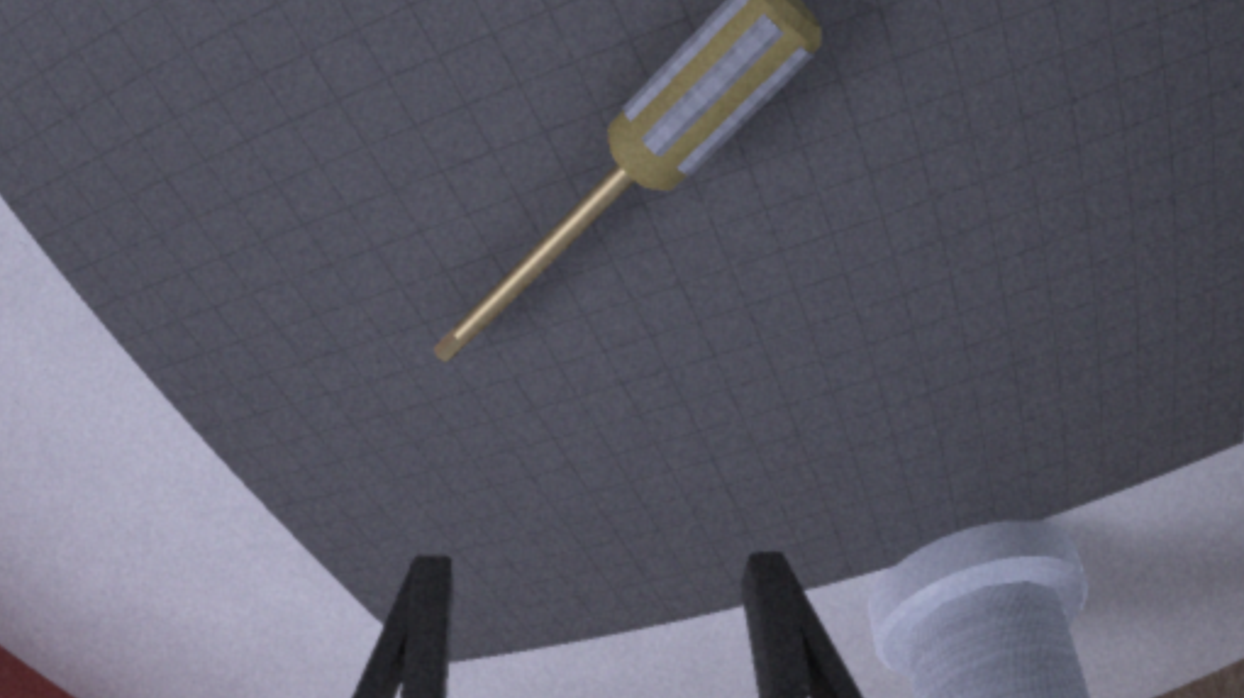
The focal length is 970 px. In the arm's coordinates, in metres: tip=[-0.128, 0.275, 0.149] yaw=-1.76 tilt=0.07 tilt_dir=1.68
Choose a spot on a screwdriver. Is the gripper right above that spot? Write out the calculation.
Screwdriver: at (674, 123)
Spot straight below the gripper: (603, 81)
Gap right in the picture ≈ 0.016 m
Gap up in the picture ≈ 0.002 m
Picture right, in the arm's axes = (cos(yaw), sin(yaw)) = (cos(-1.76), sin(-1.76)) = (-0.188, -0.982)
Picture up, in the arm's axes = (-sin(yaw), cos(yaw)) = (0.982, -0.188)
Move = gap right × picture right + gap up × picture up = 0.016 × (-0.188, -0.982) + 0.002 × (0.982, -0.188) = (-0.001, -0.016) m
Target = tip + move = (-0.128, 0.275) + (-0.001, -0.016) = (-0.129, 0.259) m
Length of the move = √((-0.001)² + (-0.016)²) = 0.016 m
Lined up (within 0.02 m)? 0.016 < 0.02, so yes
